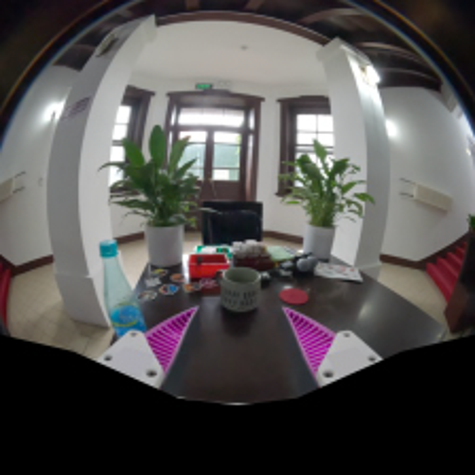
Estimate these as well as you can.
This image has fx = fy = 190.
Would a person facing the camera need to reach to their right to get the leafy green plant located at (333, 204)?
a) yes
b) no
b) no
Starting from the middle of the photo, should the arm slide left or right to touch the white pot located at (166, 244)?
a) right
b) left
b) left
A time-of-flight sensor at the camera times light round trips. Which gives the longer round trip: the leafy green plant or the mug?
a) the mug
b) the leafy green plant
b) the leafy green plant
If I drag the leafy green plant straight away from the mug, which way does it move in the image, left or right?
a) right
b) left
a) right
